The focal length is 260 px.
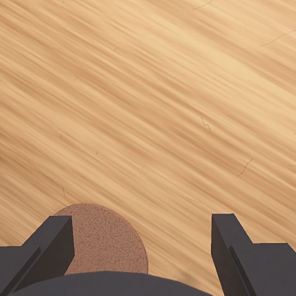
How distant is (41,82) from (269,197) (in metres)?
0.197

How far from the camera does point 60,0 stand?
7.96 inches

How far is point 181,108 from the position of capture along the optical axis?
190mm

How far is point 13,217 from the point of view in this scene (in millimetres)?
248

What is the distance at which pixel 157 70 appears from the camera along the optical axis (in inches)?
7.50

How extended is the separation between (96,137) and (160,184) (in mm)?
63

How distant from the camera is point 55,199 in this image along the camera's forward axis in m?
0.232

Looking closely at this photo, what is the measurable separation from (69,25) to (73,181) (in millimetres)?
124

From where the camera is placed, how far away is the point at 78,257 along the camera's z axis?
9.08 inches

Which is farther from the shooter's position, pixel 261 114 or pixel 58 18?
pixel 58 18

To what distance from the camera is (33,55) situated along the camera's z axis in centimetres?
21.6

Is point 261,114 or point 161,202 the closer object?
point 261,114

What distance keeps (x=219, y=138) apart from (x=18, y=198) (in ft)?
0.602

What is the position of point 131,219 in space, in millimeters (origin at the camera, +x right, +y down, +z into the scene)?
(-13, 59, 215)

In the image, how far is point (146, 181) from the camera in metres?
0.207

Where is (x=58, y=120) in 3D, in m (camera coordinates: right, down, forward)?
(-0.072, -0.023, 0.219)

